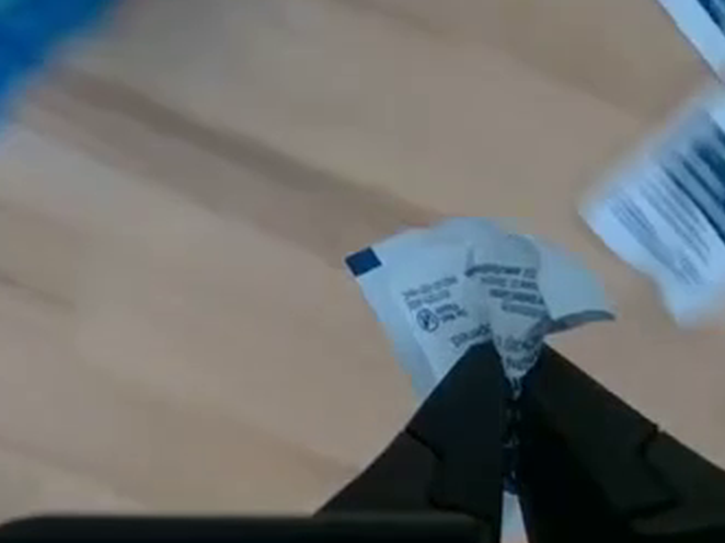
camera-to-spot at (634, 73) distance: 173 millimetres
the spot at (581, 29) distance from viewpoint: 172 millimetres
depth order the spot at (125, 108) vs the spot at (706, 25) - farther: The spot at (125, 108)
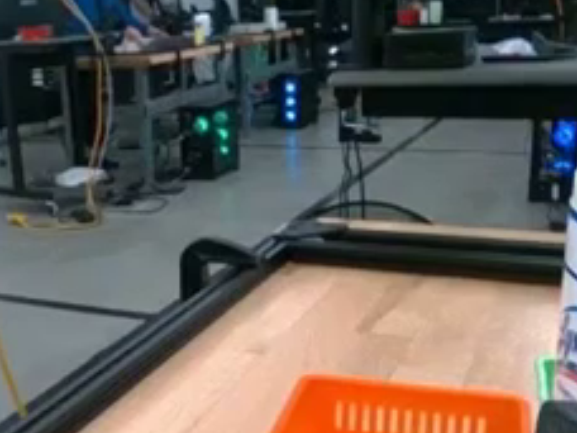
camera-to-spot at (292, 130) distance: 5004 millimetres
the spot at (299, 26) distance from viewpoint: 4808 millimetres
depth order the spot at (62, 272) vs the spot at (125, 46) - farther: The spot at (125, 46)
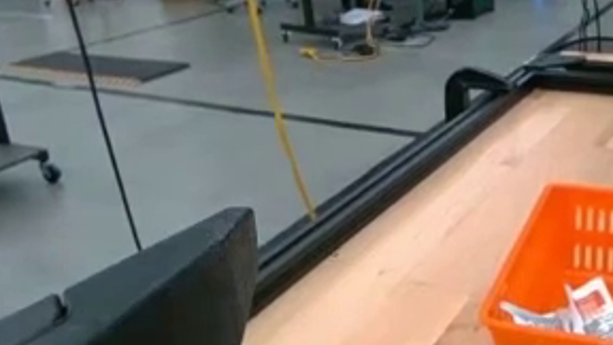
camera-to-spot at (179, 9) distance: 4822 millimetres
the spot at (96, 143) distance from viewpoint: 2821 millimetres
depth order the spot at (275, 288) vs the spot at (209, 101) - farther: The spot at (209, 101)
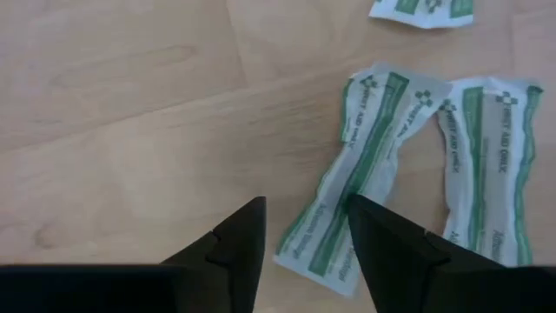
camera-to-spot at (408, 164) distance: 105 millimetres
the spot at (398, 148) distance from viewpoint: 104 millimetres
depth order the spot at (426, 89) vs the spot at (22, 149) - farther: The spot at (22, 149)
